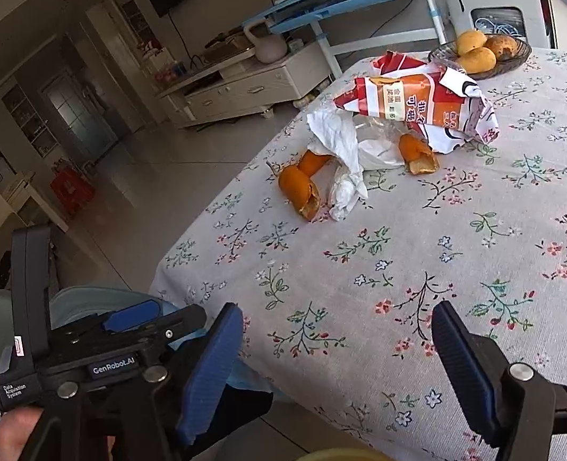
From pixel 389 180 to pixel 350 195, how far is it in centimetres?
4.0

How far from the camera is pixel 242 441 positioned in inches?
23.41

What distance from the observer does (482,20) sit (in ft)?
2.692

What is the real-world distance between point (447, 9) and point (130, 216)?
2.094 metres

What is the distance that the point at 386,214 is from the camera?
24.9 cm

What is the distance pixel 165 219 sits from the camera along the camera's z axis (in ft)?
5.388

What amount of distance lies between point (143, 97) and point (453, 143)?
414.9 centimetres

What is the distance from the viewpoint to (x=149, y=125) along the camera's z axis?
3903mm

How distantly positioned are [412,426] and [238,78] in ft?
6.017

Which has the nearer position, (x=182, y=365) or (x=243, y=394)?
(x=182, y=365)

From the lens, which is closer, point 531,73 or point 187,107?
point 531,73

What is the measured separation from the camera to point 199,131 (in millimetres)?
2413

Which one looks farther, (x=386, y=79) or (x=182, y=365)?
(x=386, y=79)

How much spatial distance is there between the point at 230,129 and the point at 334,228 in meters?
1.929

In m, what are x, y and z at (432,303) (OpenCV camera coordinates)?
(0.087, 0.044, 0.176)

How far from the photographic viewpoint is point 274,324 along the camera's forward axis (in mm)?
226

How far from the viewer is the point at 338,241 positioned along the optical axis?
0.256 m

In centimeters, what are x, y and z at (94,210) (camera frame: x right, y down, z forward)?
(-183.7, -18.6, 277.6)

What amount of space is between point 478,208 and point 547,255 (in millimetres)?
65

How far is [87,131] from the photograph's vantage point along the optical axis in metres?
3.975

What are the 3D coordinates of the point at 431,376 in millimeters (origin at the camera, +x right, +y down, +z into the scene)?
(75, 77, 145)

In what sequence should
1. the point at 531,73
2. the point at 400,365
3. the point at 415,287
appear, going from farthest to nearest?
the point at 531,73 > the point at 415,287 > the point at 400,365

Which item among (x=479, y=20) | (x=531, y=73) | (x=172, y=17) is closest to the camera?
(x=531, y=73)
